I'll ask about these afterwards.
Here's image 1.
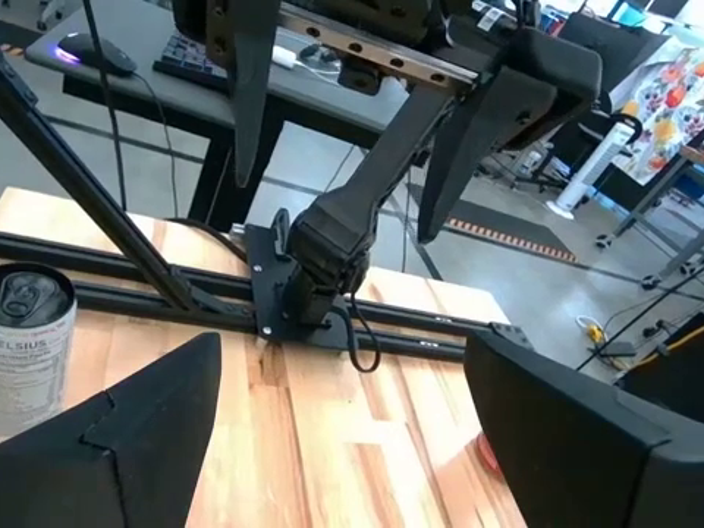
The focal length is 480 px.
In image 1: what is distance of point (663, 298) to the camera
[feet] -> The camera depth at point (663, 298) is 11 feet.
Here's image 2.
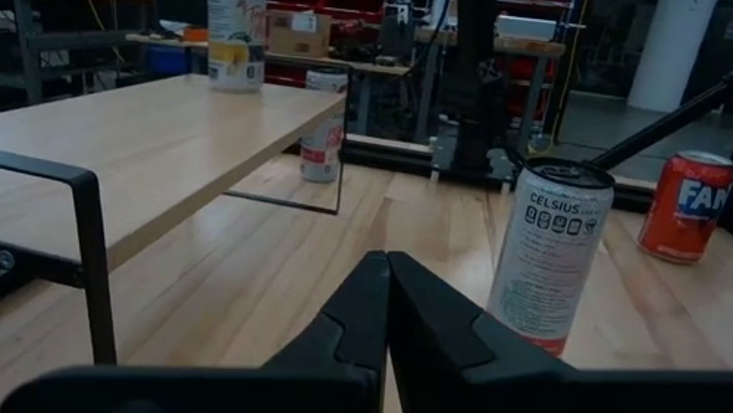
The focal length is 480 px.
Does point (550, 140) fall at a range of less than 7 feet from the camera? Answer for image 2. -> nope
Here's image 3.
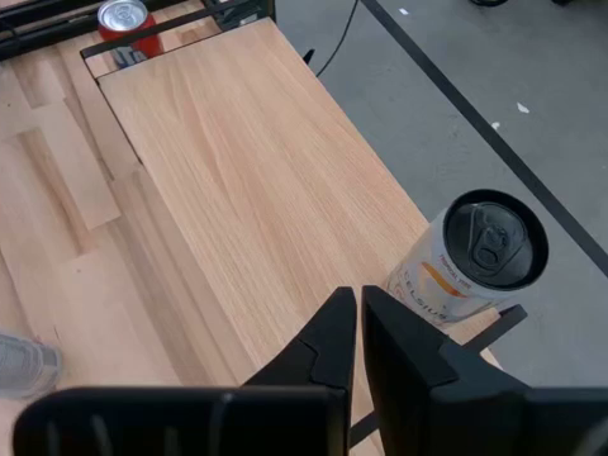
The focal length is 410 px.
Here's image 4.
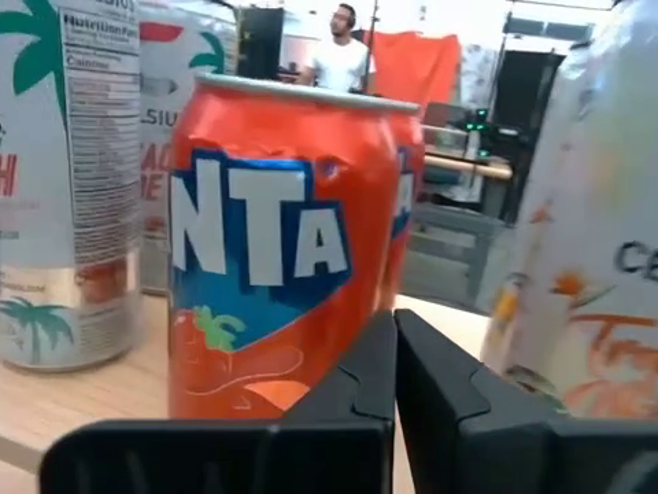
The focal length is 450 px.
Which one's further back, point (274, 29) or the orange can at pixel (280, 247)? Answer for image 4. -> Checking point (274, 29) against the orange can at pixel (280, 247), the farther from the camera turns out to be point (274, 29).
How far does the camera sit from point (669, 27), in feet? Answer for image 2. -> The camera depth at point (669, 27) is 13 feet.
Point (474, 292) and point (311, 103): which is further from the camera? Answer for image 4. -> Of point (474, 292) and point (311, 103), the more remote from the camera is point (474, 292).
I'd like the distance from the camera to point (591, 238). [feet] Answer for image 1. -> Point (591, 238) lies at roughly 14 feet from the camera.
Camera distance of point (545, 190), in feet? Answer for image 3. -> The distance from the camera to point (545, 190) is 5 feet.
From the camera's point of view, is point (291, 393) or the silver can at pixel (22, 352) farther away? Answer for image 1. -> Looking at the silver can at pixel (22, 352) and point (291, 393), the one further back is point (291, 393).
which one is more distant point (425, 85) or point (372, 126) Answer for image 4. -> Of the pair point (425, 85) and point (372, 126), the one farther out is point (425, 85).
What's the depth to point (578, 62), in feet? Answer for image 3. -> Point (578, 62) has a depth from the camera of 6 feet.
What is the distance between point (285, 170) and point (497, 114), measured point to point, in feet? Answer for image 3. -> Between point (285, 170) and point (497, 114), the distance is 5 feet.
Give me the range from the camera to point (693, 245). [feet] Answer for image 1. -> Looking through the camera, point (693, 245) is about 12 feet away.
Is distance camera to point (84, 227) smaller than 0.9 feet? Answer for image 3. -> nope
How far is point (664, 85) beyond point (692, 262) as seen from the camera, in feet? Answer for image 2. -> Point (664, 85) sits deeper in the scene than point (692, 262), by 12 feet.
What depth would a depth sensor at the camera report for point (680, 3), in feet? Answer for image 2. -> Point (680, 3) has a depth from the camera of 13 feet.
